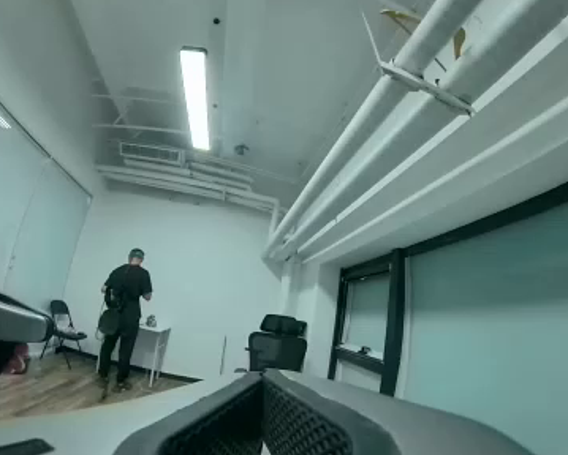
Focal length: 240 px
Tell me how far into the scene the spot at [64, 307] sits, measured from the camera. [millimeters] 2434 mm
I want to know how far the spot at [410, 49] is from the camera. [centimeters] 67.5 cm
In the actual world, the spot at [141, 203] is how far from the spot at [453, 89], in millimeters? 4025 mm
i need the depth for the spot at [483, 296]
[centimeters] 105.9 cm
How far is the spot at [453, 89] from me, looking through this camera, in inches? 29.2 in
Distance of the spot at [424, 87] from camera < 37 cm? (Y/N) N
